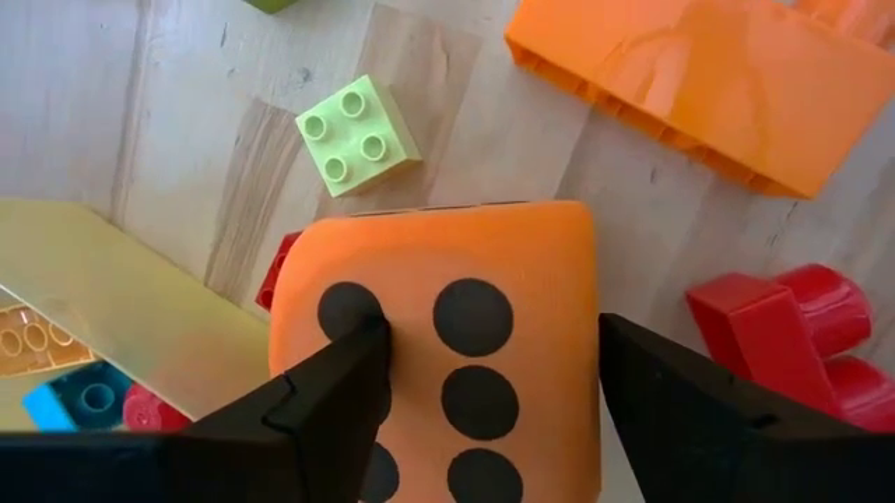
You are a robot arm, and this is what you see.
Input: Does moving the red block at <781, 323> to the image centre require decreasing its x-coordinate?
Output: Yes.
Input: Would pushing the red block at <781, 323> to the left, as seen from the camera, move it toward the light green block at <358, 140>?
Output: Yes.
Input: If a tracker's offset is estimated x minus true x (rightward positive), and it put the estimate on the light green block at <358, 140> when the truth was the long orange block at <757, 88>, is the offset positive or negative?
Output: Negative.
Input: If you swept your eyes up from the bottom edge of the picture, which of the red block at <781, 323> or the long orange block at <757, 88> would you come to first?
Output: The red block.
